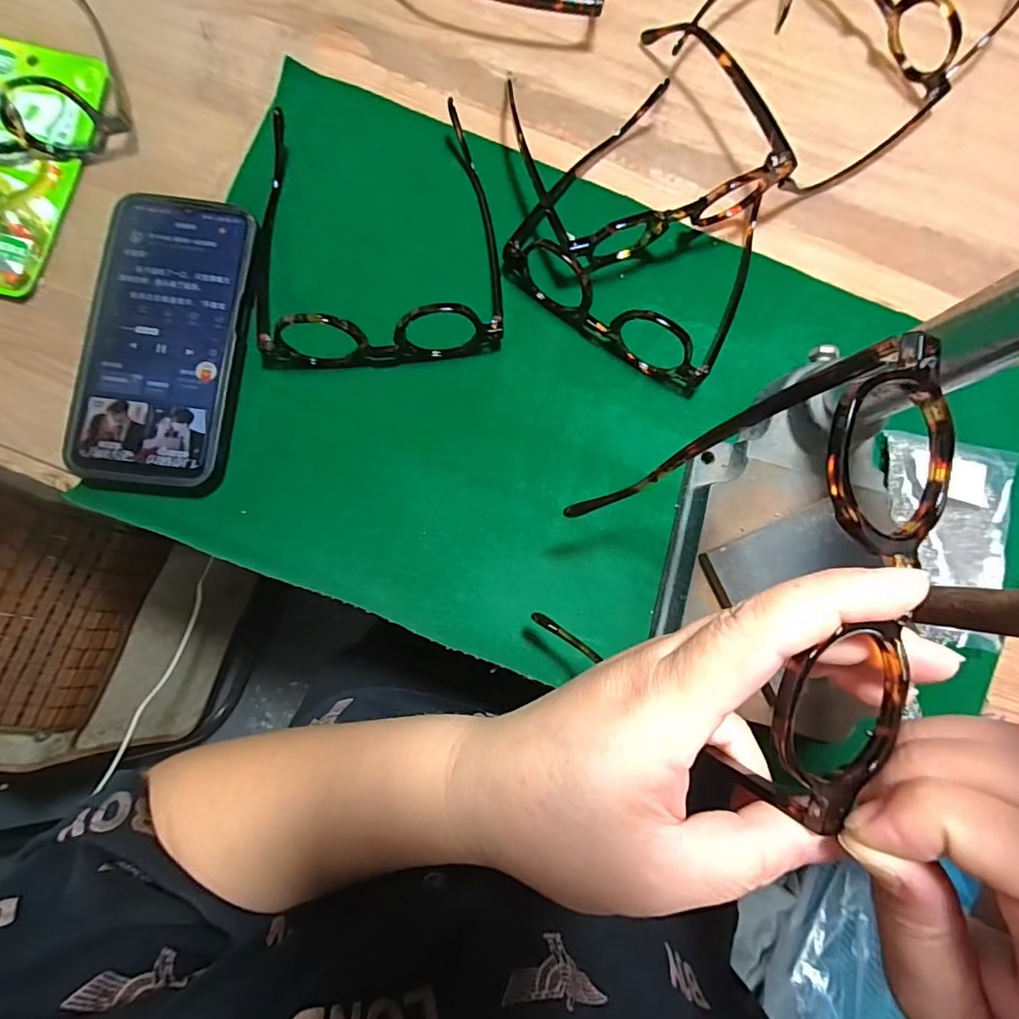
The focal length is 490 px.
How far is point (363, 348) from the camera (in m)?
0.263
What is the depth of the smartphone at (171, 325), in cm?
27.9
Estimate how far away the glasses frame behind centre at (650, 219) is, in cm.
29.1
